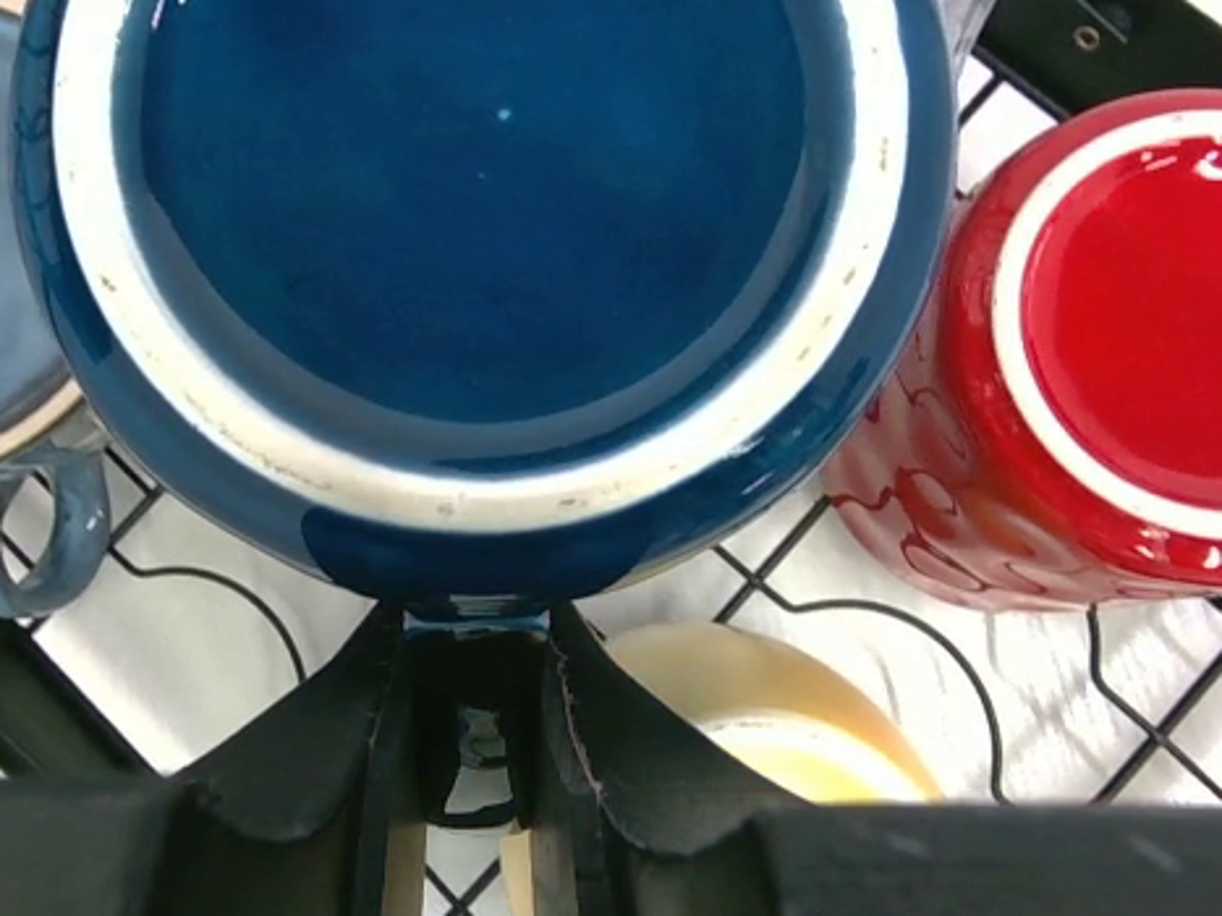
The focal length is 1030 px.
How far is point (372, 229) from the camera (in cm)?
8.6
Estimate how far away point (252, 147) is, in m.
0.09
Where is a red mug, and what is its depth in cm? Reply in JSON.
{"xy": [1076, 435], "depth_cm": 15.7}
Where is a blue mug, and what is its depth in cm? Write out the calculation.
Location: (485, 197)
Edge pixels: (22, 230), (940, 230)
Apparent span = 940 - 22 = 918 px
Actual span ≈ 7.4 cm
Distance = focal length · actual span / apparent span = 1030 · 7.4 / 918 = 8.3 cm
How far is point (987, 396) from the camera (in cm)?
16.2
